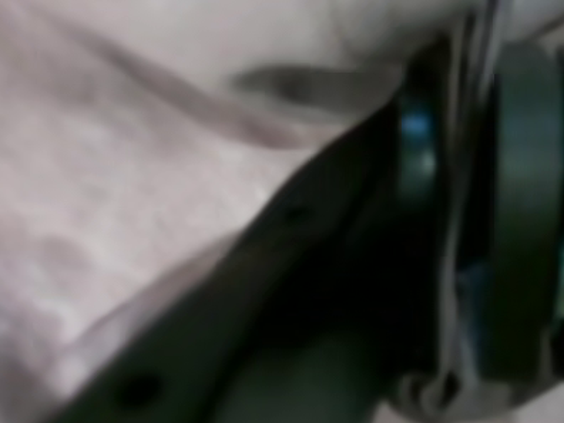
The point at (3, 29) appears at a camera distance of 16.1 centimetres.
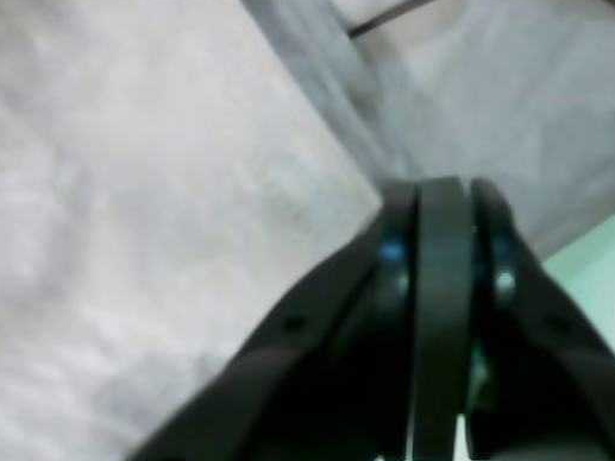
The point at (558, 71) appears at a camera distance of 16.3 centimetres.
